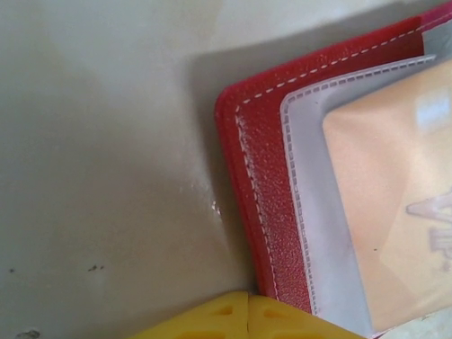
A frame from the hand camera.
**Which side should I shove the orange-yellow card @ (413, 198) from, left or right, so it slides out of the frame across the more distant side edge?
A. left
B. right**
B

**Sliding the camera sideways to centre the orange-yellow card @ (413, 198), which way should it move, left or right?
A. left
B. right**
B

